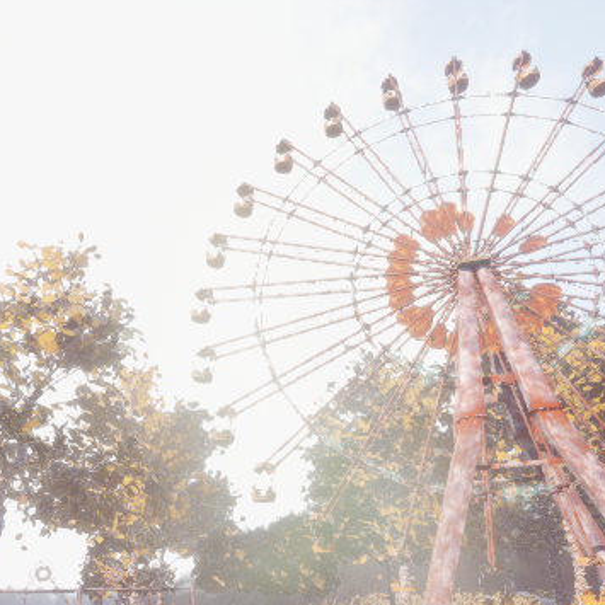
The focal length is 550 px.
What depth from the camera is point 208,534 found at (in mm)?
63823

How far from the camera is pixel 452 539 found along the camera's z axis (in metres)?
30.1

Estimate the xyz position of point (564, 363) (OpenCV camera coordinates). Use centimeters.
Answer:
(3274, 855, 7130)

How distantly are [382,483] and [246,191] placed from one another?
28.8 metres

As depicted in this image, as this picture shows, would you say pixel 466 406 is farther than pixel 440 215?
No

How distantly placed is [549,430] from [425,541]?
16786mm

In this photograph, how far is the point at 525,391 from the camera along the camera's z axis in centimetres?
3477

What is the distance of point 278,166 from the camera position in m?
51.9

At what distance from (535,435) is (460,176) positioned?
22010mm

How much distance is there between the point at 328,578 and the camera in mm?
50430

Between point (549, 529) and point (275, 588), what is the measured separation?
34.4 meters

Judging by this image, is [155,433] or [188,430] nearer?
[188,430]

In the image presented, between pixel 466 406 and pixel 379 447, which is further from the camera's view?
pixel 379 447

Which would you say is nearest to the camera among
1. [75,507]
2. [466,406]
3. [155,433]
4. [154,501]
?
[466,406]

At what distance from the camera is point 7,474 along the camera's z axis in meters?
37.5

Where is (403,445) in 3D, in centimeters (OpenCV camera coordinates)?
(859, 1277, 4665)

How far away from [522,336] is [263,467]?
19.5m

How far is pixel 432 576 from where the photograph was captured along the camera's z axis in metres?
29.3

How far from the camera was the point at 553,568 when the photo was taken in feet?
200

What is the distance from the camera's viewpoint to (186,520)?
56.3 metres

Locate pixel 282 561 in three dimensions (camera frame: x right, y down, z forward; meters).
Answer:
(-2.11, 26.77, 52.28)

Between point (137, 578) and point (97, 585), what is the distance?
436cm

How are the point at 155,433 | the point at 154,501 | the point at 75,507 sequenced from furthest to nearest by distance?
the point at 155,433 → the point at 75,507 → the point at 154,501
